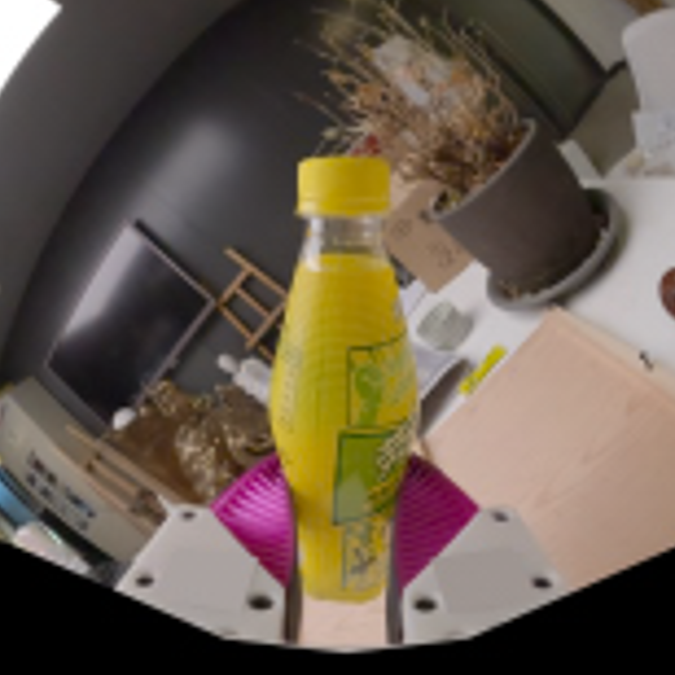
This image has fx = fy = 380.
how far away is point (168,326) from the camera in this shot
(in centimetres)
255 centimetres

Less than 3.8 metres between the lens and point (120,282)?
yep

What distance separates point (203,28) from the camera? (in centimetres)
199 centimetres

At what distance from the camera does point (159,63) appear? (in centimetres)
198 centimetres

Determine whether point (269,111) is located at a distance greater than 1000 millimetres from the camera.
yep

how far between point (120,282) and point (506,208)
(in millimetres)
2697 millimetres

